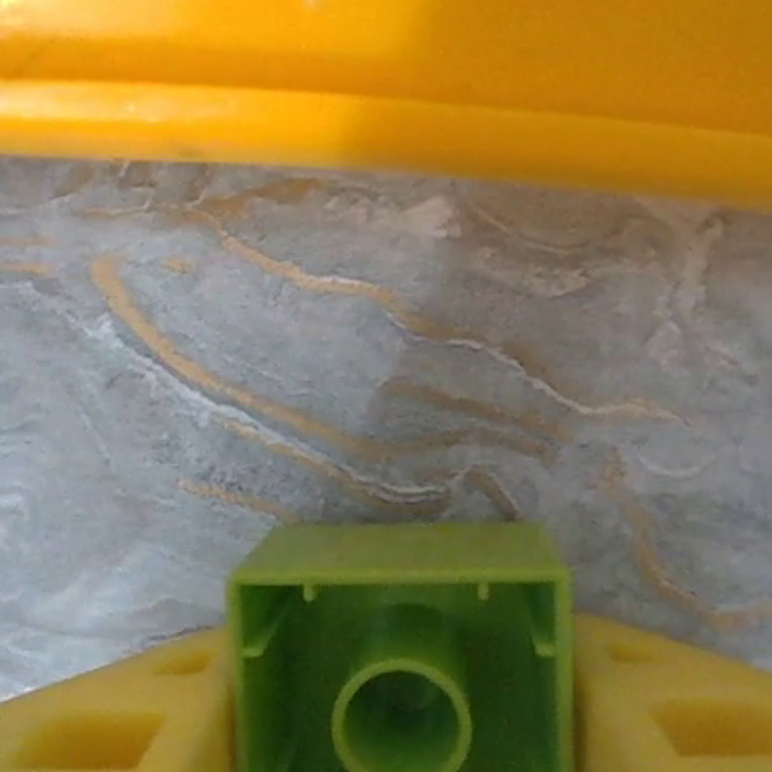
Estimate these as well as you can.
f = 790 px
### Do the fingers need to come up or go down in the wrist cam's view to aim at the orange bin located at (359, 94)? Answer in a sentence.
Move up in the image.

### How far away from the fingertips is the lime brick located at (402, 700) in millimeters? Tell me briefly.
About 7mm.

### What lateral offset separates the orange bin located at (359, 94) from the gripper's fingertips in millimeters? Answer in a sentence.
It comes to 4mm to the left.

